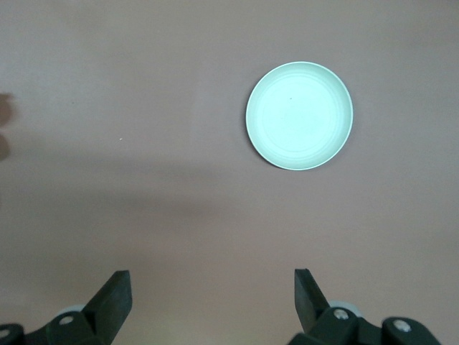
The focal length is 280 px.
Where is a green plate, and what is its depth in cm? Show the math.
Location: (299, 115)
Opposite edges: (260, 154), (338, 76)
Size in the image = √((338 − 260)² + (154 − 76)²) = 110 px
Actual size ≈ 22.5 cm
Depth = focal length × actual size ÷ size in the image = 280 × 22.5 ÷ 110 = 57.3 cm
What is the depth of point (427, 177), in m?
0.612
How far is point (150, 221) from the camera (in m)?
0.642
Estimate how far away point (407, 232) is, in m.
0.630
